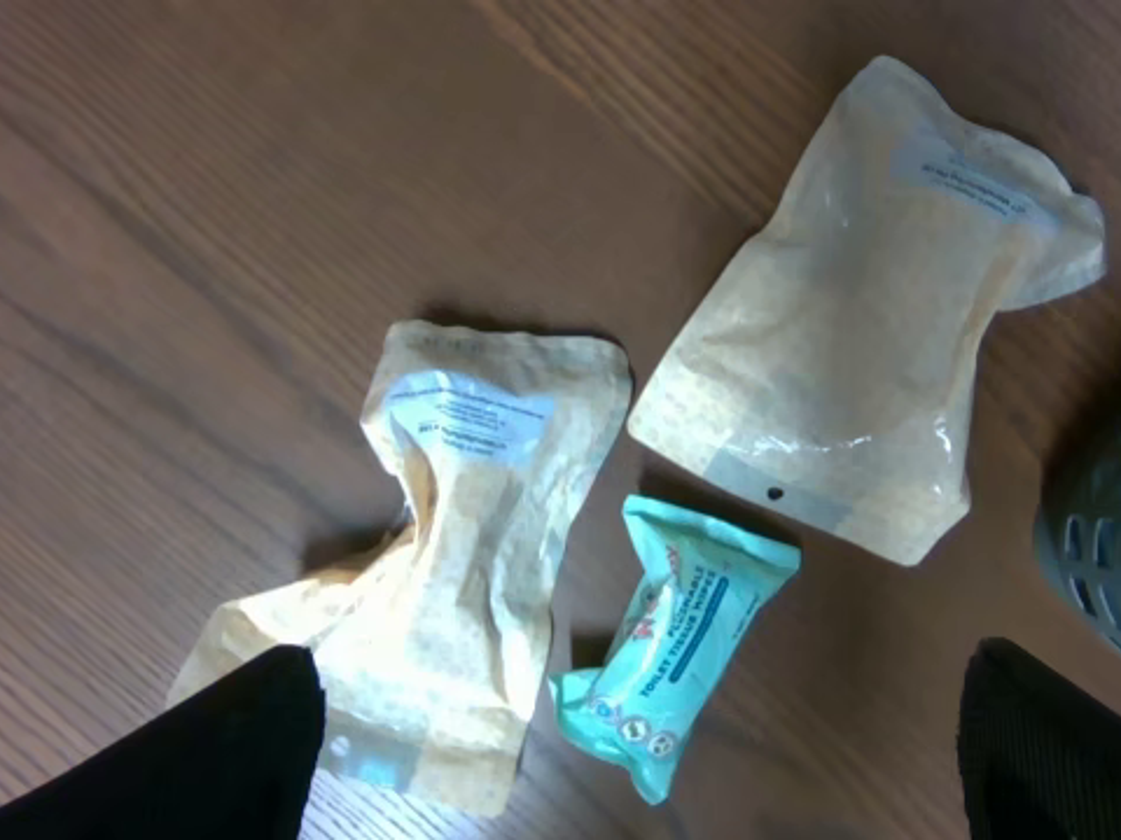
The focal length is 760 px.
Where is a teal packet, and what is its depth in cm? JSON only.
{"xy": [629, 701], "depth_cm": 32.4}
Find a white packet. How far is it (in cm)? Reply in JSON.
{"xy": [930, 232], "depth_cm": 32.5}
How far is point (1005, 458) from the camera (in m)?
0.370
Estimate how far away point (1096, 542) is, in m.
0.301
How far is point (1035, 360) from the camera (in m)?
0.372
